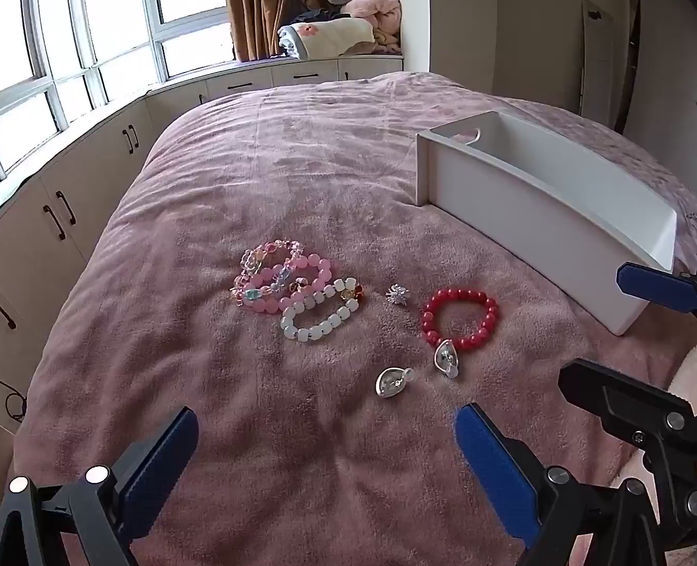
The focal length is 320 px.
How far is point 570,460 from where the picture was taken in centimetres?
16.4

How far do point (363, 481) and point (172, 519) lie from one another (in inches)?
5.07

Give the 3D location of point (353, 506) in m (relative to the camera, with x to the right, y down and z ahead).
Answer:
(0.005, 0.134, 0.160)

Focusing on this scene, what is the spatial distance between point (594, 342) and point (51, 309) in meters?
1.097

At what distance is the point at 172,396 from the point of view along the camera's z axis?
20.0cm

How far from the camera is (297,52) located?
1365 millimetres

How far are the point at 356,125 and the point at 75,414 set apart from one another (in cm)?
58.1

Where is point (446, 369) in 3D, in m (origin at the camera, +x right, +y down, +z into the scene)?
(0.072, 0.061, 0.221)

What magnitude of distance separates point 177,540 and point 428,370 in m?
0.213

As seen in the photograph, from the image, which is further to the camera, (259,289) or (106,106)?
(106,106)

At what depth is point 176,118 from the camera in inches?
55.97

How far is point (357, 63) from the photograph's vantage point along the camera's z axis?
1.475 m

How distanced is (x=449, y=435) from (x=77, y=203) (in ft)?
3.846

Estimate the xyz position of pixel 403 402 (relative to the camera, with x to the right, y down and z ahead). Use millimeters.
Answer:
(39, 81, 209)

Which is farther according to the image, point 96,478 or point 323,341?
point 323,341

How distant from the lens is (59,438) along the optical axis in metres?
0.154

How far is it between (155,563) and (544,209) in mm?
408

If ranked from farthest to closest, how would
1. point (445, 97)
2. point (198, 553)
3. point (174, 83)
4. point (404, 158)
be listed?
point (174, 83) → point (445, 97) → point (404, 158) → point (198, 553)

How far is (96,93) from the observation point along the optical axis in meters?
1.501

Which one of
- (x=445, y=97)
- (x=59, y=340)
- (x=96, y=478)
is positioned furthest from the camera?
(x=445, y=97)

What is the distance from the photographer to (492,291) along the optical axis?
0.915ft

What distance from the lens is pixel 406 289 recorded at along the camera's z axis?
278 mm

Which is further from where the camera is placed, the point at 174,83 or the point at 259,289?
the point at 174,83
